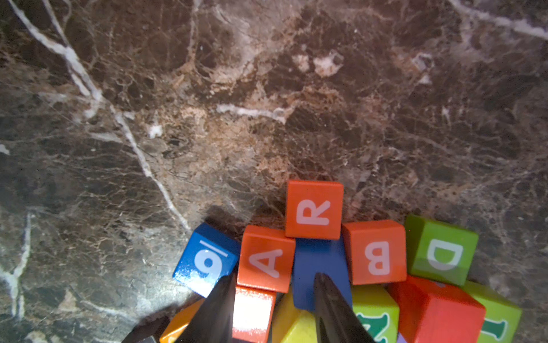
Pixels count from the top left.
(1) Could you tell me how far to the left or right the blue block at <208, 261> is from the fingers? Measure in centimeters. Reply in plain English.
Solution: The lateral move that lines the hand up with the blue block at <208, 261> is 3.6cm to the left.
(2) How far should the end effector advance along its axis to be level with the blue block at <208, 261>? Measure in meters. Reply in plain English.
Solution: The fingertips would draw level with the blue block at <208, 261> after a forward move of 0.015m.
